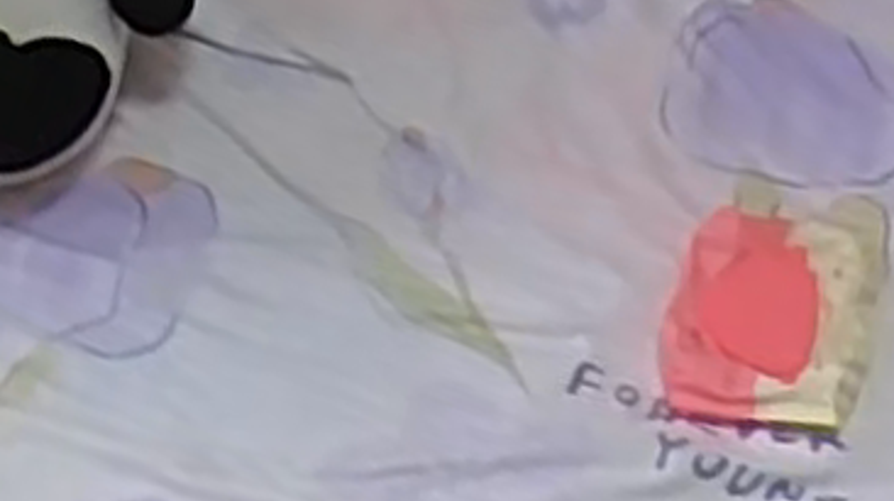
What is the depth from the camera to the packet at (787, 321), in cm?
106.7
